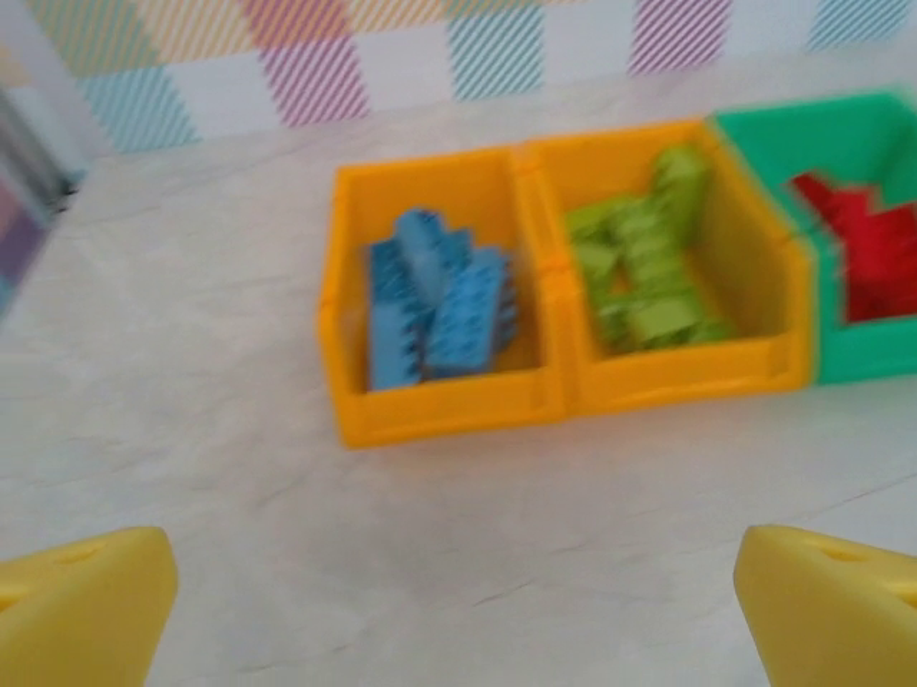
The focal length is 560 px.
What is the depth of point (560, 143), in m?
0.357
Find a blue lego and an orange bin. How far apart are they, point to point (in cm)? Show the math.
Blue lego: pixel (393, 332), depth ≈ 32.9 cm
Orange bin: pixel (752, 272), depth ≈ 30.3 cm
Difference across the image ≈ 20.0 cm
Depth difference = 32.9 − 30.3 = 2.6 cm
Straight-line distance = √(difference across the image² + depth difference²) = √(20.0² + 2.6²) = 20.2 cm
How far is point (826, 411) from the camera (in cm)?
30.3
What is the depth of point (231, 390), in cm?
36.0
